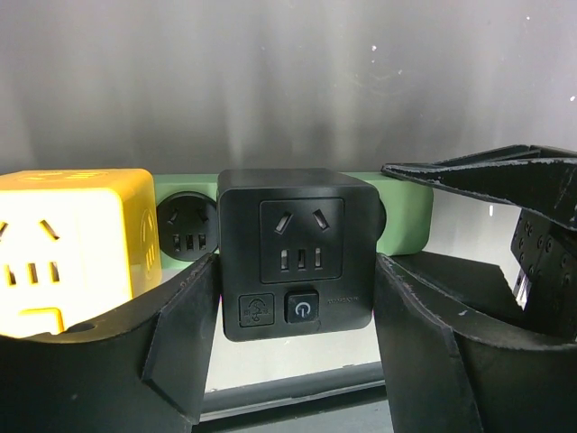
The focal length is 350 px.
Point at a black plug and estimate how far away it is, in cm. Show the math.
Location: (299, 229)
Endpoints: (220, 255), (375, 253)
Size in the image = √((375 - 220)² + (255 - 253)²) = 155 px
True size ≈ 5.9 cm
Depth = focal length · true size / size in the image = 350 · 5.9 / 155 = 13.3 cm
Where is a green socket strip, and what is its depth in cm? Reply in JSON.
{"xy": [407, 200], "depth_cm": 19.8}
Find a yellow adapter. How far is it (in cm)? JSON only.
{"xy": [78, 234], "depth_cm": 11.7}
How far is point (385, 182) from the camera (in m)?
0.194
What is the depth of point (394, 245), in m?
0.205
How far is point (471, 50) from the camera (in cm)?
21.3
